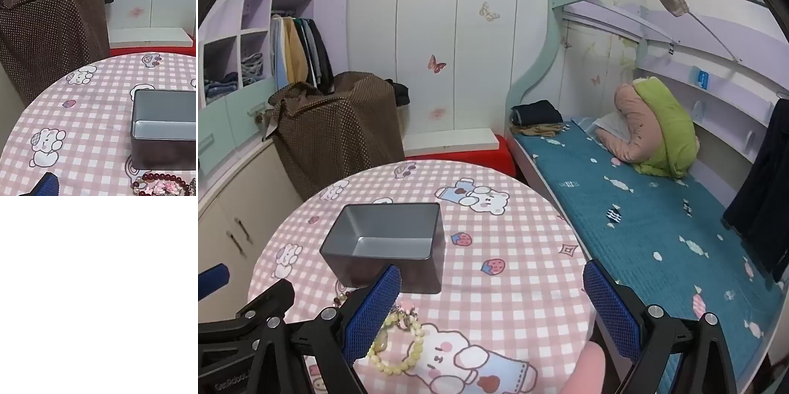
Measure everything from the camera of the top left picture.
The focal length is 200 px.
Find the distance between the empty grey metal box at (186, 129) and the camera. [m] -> 0.301
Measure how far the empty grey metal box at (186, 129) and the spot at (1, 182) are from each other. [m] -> 0.318
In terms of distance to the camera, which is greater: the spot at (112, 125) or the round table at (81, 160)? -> spot at (112, 125)
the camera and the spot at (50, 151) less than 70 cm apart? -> Yes
